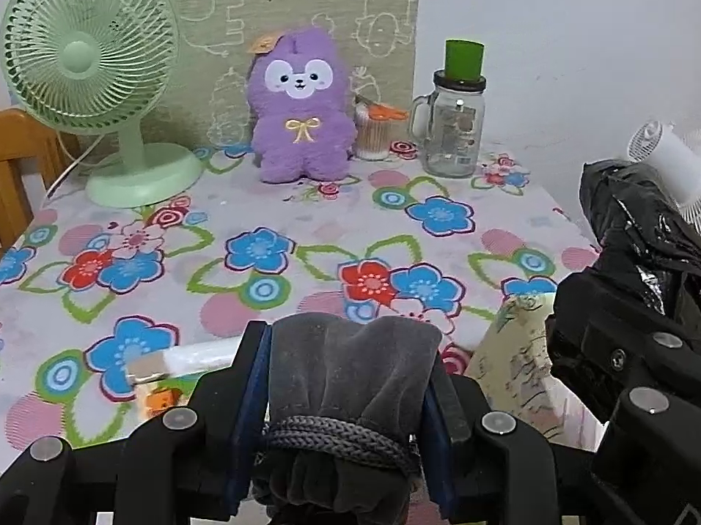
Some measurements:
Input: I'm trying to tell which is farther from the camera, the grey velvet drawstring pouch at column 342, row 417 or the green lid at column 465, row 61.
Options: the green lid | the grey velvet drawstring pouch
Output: the green lid
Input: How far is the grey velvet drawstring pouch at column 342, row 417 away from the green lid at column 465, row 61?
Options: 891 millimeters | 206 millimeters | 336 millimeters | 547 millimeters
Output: 547 millimeters
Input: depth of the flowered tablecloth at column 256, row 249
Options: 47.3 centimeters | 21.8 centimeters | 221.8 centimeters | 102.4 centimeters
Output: 47.3 centimeters
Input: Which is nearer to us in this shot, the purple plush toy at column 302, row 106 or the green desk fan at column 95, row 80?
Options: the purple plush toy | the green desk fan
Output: the green desk fan
